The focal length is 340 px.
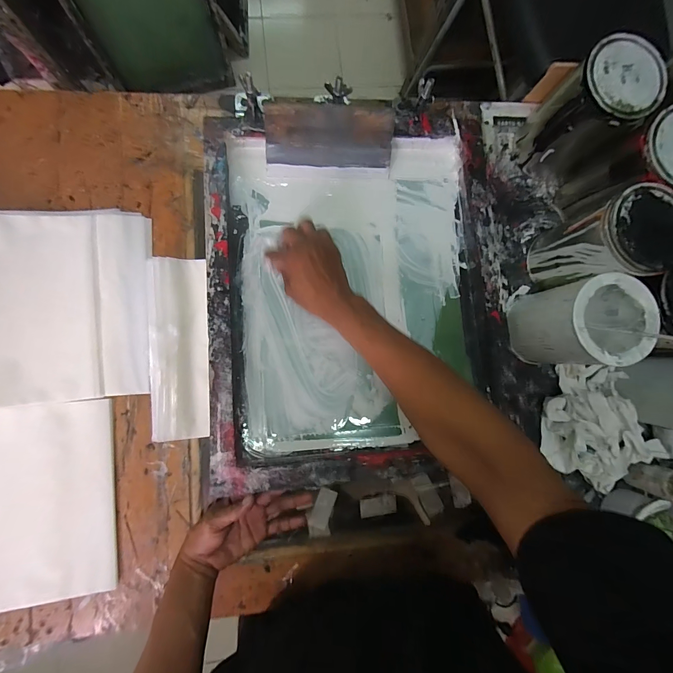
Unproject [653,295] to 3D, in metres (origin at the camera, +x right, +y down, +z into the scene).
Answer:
(0.374, -0.048, 0.402)

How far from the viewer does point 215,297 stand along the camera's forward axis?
44.3 centimetres

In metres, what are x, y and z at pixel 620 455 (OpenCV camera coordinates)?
(0.416, 0.174, 0.500)

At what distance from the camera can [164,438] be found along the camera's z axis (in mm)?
454

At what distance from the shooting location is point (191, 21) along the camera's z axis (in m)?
1.01

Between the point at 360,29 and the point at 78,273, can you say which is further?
the point at 360,29

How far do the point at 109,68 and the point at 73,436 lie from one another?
1.22 metres

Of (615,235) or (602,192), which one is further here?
(602,192)

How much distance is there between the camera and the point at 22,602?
1.403ft

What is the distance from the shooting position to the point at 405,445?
1.542ft

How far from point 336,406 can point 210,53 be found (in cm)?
128.7

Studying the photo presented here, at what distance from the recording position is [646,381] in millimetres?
475

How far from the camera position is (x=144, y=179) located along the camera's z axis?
490 millimetres

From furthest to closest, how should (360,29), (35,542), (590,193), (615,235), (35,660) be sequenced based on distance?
(360,29) > (35,660) > (590,193) > (35,542) > (615,235)

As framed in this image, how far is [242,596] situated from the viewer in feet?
1.55

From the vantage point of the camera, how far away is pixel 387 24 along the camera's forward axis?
1.36m

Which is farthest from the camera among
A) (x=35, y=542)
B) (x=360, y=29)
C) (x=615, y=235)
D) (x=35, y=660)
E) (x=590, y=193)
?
(x=360, y=29)

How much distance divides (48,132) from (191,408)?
0.44 meters

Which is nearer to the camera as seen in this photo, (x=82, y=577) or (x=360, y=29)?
(x=82, y=577)

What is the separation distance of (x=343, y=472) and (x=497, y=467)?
0.640ft

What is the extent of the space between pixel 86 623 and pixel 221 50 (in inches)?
58.38

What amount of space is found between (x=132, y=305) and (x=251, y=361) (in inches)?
7.25

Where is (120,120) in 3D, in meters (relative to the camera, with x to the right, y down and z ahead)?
(-0.311, -0.312, 0.492)
